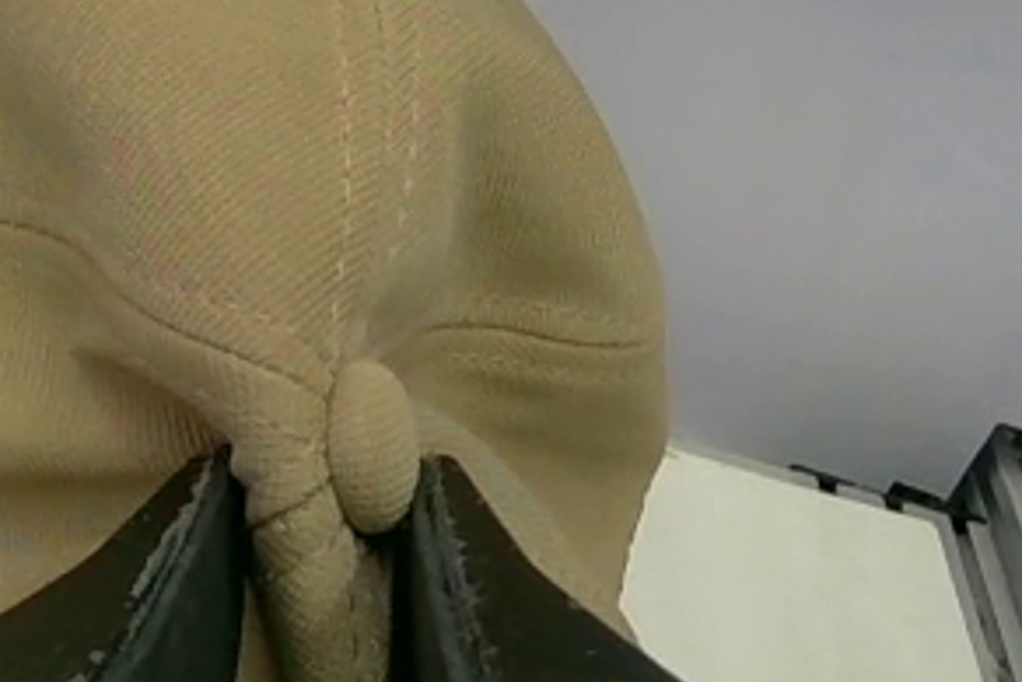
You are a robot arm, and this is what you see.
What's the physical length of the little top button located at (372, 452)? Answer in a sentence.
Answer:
I'd guess 20 millimetres.
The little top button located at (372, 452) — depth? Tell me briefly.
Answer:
154 millimetres.
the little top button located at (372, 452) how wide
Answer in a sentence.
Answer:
It measures about 11 millimetres.
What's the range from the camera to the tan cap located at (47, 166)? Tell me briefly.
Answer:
161 millimetres from the camera.
